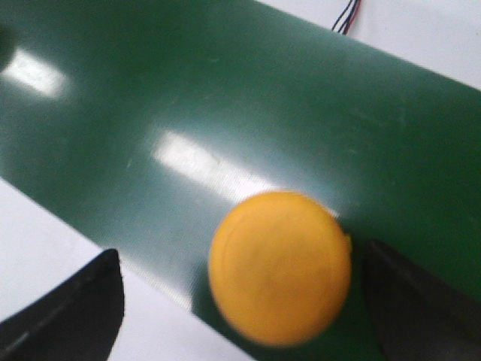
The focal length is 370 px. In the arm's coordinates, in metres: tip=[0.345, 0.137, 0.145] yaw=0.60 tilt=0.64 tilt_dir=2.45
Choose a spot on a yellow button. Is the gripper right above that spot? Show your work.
Yellow button: at (279, 262)
Spot straight below the gripper: (244, 272)
Offset right in the image ≈ 0.011 m
Offset up in the image ≈ 0.002 m
Image right, in the arm's axes = (cos(yaw), sin(yaw)) = (cos(0.60), sin(0.60)) = (0.825, 0.565)
Image up, in the arm's axes = (-sin(yaw), cos(yaw)) = (-0.565, 0.825)
Move = offset right × image right + offset up × image up = 0.011 × (0.825, 0.565) + 0.002 × (-0.565, 0.825) = (0.008, 0.008) m
New position = tip + move = (0.345, 0.137) + (0.008, 0.008) = (0.353, 0.145) m
Length of the move = √(0.008² + 0.008²) = 0.011 m
Lined up (within 0.02 m)? 0.011 < 0.02, so yes
